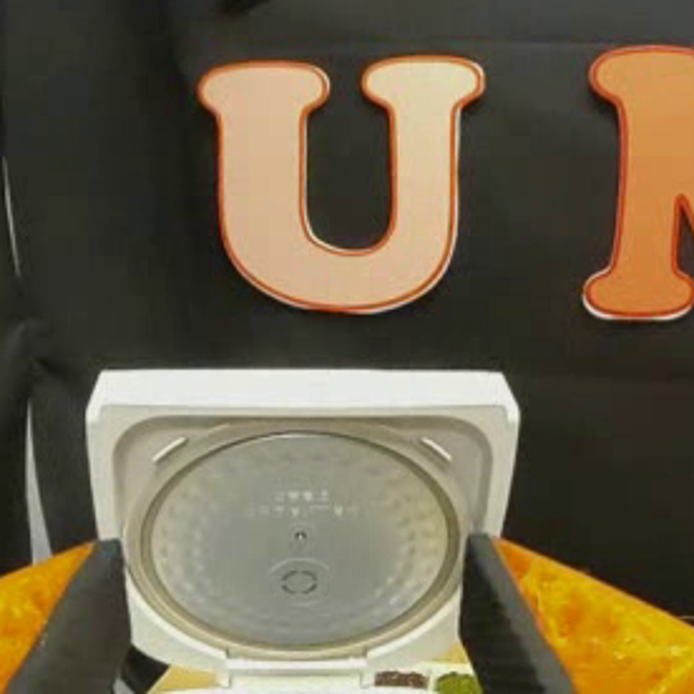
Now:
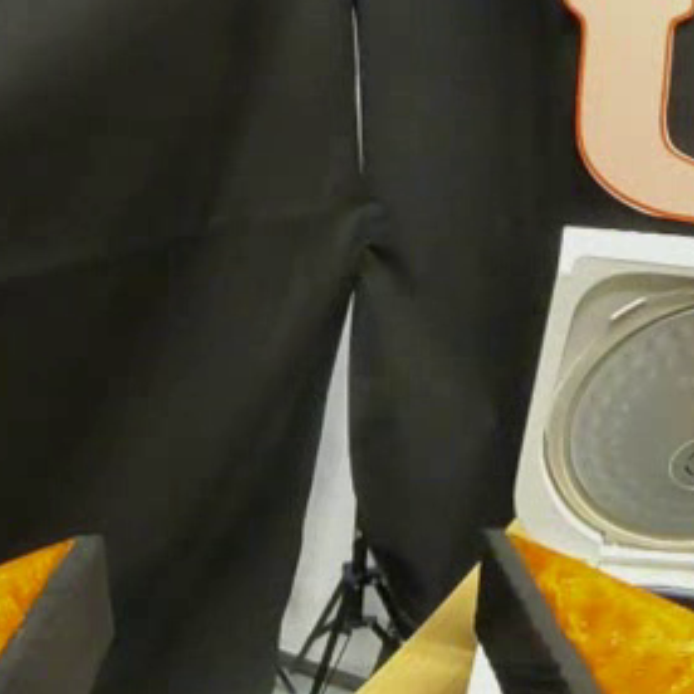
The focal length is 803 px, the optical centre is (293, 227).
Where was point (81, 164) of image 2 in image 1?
out of view
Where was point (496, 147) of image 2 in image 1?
[151, 248]
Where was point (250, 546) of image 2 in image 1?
out of view
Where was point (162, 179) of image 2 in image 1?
out of view
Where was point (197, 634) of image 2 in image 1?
out of view
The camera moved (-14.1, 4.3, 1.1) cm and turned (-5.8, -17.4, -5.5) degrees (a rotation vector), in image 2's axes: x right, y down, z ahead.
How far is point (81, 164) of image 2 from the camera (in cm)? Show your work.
In image 1: out of view, so can't triangulate
Estimated depth ≈ 68.8 cm
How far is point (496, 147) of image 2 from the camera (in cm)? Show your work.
In image 1: (151, 248)
Lens distortion: too large to triangulate
Estimated depth ≈ 102.9 cm
